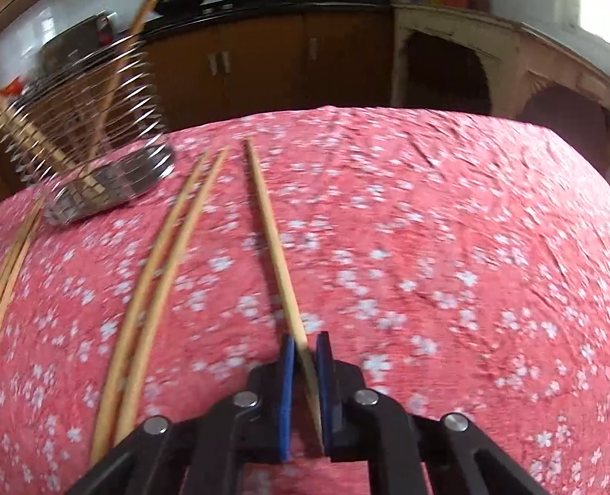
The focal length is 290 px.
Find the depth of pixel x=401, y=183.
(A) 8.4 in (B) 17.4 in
A
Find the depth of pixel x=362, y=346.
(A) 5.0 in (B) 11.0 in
A
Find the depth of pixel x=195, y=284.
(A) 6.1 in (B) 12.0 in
A
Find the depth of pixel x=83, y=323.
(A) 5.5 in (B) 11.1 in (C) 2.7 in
A
